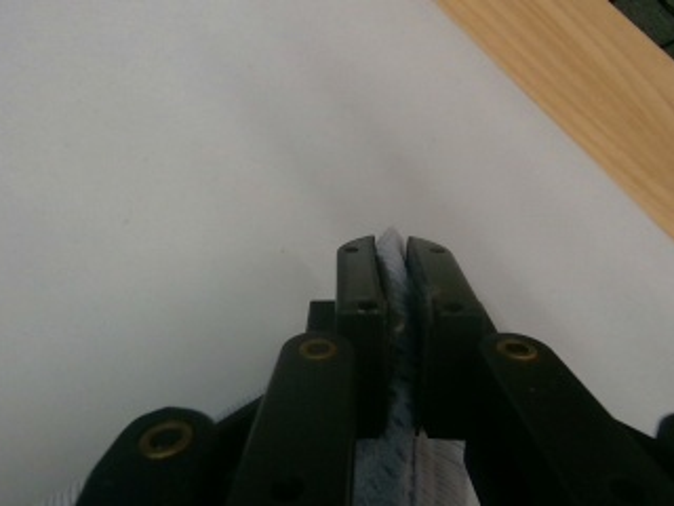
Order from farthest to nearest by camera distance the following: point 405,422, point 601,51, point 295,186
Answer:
1. point 601,51
2. point 295,186
3. point 405,422

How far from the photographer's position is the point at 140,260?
0.15 m

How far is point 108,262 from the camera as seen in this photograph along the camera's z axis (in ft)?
0.48

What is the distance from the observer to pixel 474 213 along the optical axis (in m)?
0.16

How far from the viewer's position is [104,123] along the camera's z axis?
0.16 m

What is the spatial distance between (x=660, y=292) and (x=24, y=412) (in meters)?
0.21

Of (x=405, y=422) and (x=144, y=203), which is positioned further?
(x=144, y=203)

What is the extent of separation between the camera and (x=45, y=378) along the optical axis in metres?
0.13

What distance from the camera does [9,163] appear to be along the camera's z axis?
6.05 inches

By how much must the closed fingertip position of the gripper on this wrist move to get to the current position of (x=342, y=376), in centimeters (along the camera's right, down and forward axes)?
(-1.0, 1.1, -4.7)

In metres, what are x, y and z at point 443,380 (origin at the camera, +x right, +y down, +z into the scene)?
(0.018, 0.021, 0.077)

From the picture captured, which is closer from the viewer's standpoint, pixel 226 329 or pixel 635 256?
pixel 226 329

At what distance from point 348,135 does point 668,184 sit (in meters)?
0.15

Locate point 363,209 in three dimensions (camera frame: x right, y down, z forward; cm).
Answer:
(0.9, -1.5, 16.0)

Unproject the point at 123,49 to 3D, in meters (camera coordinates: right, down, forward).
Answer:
(-0.080, -0.076, 0.172)

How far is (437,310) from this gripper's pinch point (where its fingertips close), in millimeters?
36

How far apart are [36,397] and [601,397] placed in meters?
0.17

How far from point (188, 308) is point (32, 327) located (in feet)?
0.15

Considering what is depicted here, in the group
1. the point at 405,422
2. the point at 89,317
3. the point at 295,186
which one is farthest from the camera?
the point at 295,186

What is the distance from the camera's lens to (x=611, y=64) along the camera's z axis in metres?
0.22

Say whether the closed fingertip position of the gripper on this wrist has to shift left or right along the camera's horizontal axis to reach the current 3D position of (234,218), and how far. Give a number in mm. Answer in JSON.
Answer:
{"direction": "left", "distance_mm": 45}

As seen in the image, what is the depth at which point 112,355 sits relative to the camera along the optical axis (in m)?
0.14

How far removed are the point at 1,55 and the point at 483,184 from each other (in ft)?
0.59

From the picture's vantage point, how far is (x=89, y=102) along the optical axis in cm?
16.4

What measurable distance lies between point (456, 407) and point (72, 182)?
0.465 ft

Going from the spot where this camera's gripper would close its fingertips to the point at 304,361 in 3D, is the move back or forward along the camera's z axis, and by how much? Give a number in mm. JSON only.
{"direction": "back", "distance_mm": 42}
